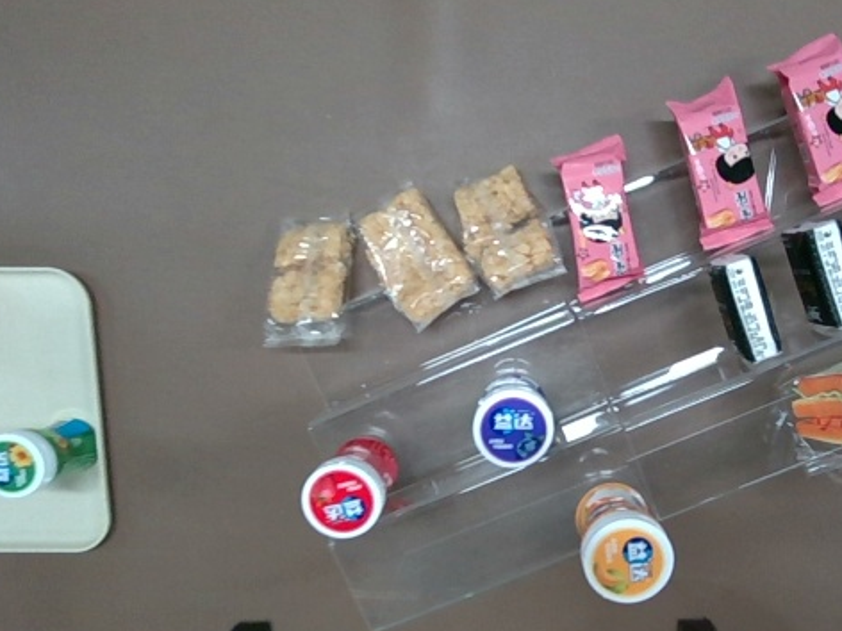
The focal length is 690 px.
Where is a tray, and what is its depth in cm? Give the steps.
Pixel: (24, 373)
Edge pixels: (29, 268), (29, 551)
Apparent span = 551 - 268 = 283 px
Actual span: about 26.9 cm
Depth = focal length * actual span / apparent span = 690 * 26.9 / 283 = 65.6 cm
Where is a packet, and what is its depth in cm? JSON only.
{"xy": [816, 82], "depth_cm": 53.5}
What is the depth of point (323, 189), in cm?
60.5
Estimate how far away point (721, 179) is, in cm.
54.4
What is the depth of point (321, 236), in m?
0.585
